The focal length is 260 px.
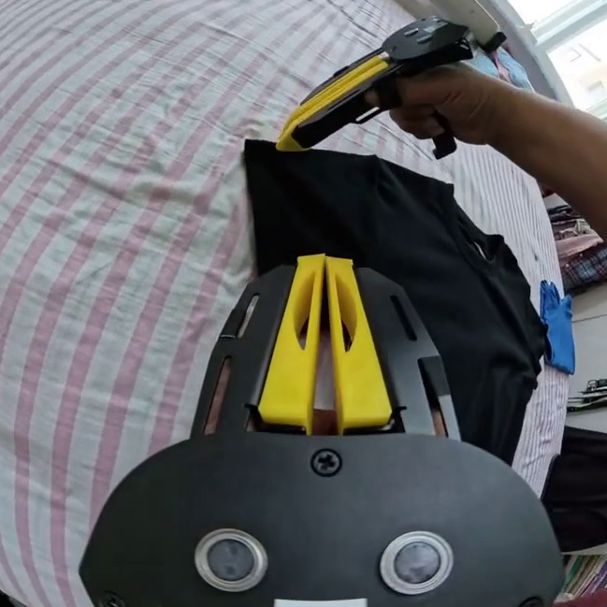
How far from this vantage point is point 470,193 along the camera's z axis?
533 millimetres

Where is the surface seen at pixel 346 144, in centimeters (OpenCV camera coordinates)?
(6.8, -25.2, 36.7)

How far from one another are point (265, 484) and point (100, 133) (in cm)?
33.9

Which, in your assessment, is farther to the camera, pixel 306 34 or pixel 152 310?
pixel 306 34

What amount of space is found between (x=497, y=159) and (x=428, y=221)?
714 millimetres

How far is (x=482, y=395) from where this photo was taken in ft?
1.344

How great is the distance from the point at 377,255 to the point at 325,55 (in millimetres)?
434

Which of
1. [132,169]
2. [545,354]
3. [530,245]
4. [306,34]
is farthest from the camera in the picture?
[530,245]

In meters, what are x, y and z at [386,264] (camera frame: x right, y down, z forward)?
(0.112, -0.051, 0.342)

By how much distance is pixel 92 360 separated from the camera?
187mm

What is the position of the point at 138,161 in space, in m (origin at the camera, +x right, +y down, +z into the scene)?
(-0.177, -0.142, 0.221)

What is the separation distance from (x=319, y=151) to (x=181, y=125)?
0.184 metres

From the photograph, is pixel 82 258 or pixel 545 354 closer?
pixel 82 258

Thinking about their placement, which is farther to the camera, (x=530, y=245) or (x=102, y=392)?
(x=530, y=245)

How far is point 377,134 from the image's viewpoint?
0.403 metres

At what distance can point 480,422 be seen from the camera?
39.7 centimetres

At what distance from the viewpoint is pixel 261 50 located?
0.306m

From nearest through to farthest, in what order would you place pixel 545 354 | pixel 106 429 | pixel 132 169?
pixel 106 429 < pixel 132 169 < pixel 545 354

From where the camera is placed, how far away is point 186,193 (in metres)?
0.245

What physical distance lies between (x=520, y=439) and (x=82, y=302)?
2.947 ft

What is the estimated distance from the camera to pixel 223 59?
0.896ft

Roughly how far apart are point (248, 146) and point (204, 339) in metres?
0.230

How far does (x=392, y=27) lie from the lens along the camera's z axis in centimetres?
57.1
